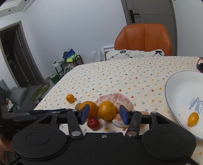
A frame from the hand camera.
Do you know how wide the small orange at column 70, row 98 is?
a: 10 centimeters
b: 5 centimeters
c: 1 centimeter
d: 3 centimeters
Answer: d
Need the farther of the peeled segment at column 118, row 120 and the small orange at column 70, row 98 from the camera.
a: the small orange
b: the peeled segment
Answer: a
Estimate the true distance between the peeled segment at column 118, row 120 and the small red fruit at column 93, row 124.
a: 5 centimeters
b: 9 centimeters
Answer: a
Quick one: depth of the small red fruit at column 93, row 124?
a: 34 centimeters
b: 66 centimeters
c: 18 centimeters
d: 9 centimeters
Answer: c
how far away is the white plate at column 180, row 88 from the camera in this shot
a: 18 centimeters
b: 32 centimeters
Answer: a
